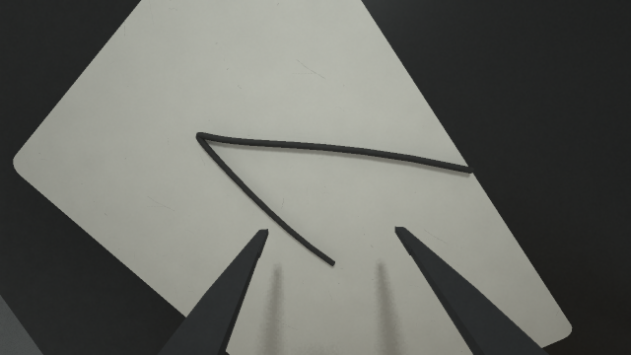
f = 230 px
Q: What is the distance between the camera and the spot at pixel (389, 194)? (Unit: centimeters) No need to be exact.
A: 21
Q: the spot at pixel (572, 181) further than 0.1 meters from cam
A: Yes
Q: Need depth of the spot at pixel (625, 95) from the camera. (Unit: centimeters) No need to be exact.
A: 18
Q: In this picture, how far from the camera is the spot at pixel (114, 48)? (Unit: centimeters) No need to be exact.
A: 18
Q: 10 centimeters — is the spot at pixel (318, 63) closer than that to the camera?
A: No
